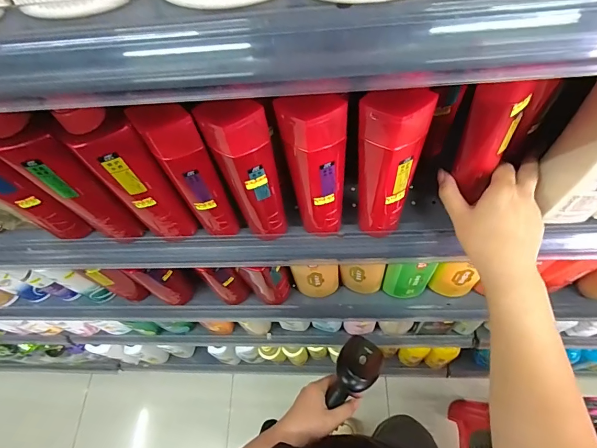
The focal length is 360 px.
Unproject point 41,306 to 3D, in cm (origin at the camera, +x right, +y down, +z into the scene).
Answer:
(-58.4, 18.9, 83.0)

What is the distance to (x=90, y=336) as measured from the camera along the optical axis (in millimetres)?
1113

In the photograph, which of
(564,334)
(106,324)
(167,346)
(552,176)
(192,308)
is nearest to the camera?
(552,176)

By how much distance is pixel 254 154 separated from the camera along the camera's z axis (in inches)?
12.85

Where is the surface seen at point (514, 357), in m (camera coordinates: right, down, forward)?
(0.198, 0.122, 0.333)

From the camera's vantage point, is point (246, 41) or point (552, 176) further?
point (552, 176)

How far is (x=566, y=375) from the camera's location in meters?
0.320

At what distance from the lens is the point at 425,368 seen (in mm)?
1273

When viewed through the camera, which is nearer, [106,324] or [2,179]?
[2,179]

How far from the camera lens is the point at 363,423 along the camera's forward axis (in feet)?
4.341

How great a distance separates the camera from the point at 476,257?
0.362m

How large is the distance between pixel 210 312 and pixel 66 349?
0.740 m

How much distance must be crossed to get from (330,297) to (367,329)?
0.869 feet

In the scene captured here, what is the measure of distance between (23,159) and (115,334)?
36.32 inches

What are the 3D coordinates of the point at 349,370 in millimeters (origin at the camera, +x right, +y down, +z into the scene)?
(73, 209, 518)

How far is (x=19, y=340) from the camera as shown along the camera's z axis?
3.691 ft

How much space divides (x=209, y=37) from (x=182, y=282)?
0.592m

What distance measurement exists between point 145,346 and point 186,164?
1051 mm

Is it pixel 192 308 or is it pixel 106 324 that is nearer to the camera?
pixel 192 308

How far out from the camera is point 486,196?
14.85 inches

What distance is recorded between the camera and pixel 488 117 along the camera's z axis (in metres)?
0.353

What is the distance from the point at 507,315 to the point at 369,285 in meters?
0.375

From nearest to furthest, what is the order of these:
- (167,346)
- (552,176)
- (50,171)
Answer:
1. (50,171)
2. (552,176)
3. (167,346)
